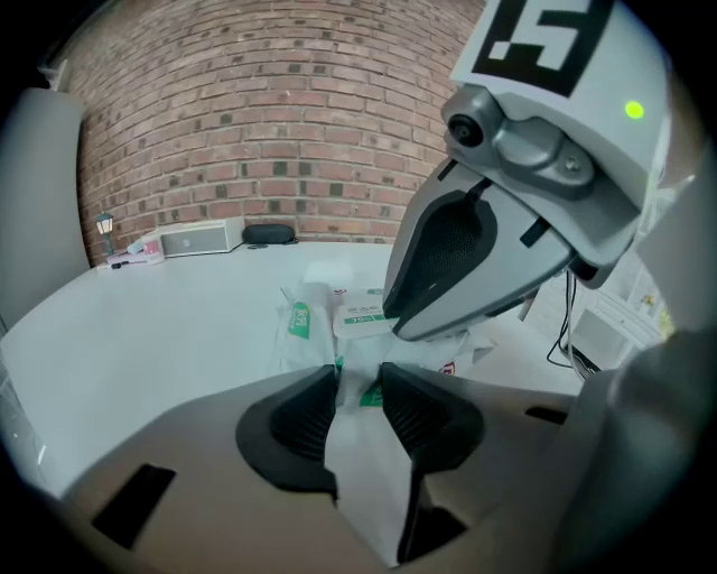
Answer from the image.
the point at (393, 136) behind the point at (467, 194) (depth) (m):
0.377
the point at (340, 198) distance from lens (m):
0.511
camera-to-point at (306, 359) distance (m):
0.103
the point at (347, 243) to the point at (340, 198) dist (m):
0.149
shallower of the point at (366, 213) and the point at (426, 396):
point at (426, 396)
